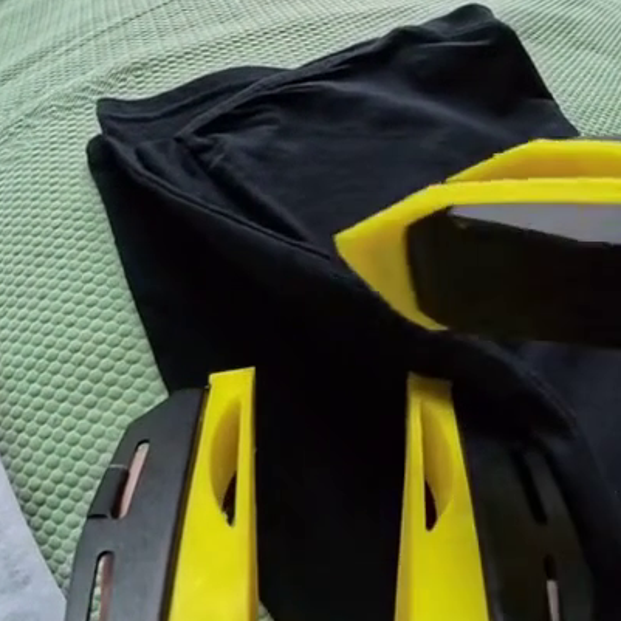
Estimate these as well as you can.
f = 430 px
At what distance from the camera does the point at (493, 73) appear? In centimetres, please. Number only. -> 28.7
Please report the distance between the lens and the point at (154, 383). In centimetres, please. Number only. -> 20.2
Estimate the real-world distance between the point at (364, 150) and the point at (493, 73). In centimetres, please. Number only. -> 13.1
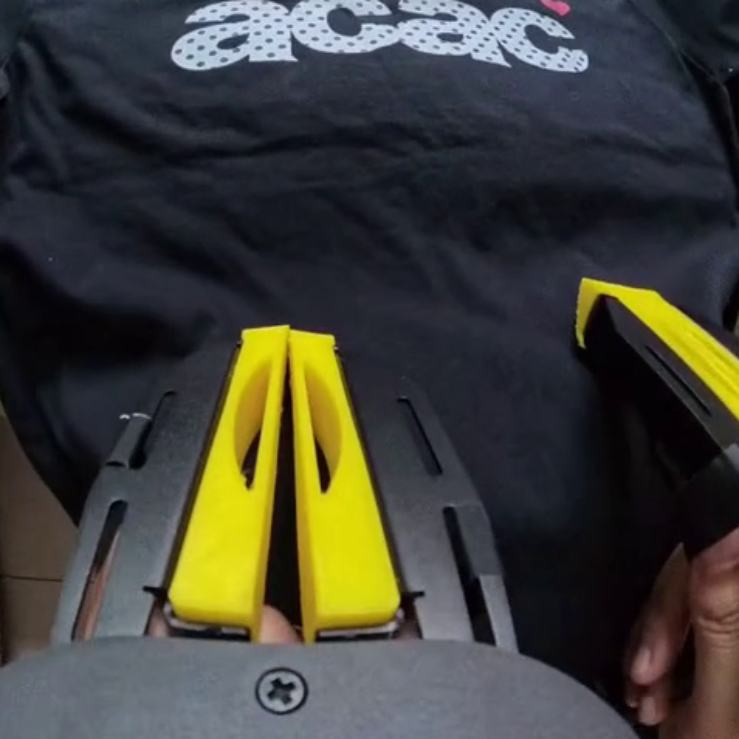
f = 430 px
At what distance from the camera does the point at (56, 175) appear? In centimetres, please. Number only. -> 18.8
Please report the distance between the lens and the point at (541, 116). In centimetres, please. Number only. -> 25.3
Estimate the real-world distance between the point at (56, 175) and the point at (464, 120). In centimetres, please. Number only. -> 24.4
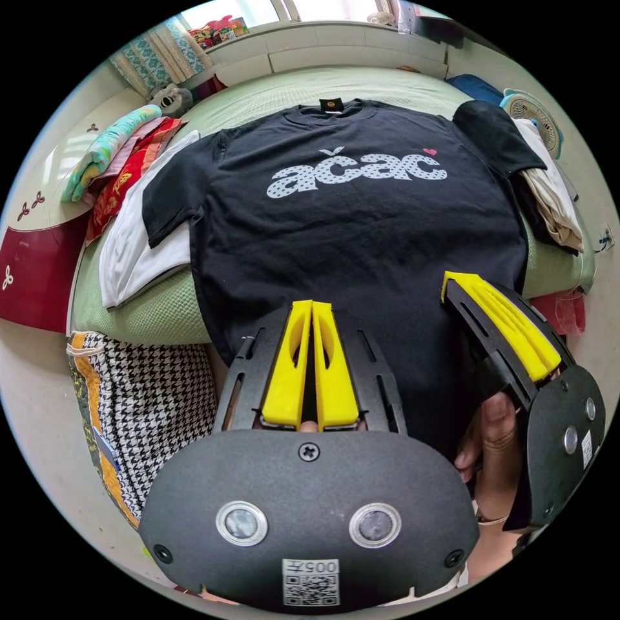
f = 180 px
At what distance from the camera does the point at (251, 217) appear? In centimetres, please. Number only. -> 23.8
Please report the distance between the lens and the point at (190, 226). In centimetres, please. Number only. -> 23.7
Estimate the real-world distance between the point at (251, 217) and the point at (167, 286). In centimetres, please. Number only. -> 19.0
